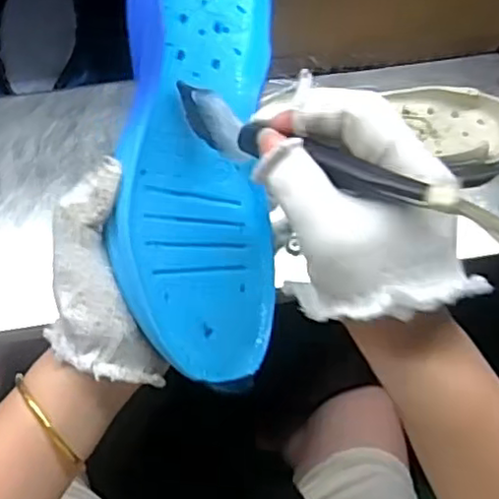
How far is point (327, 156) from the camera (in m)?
0.298
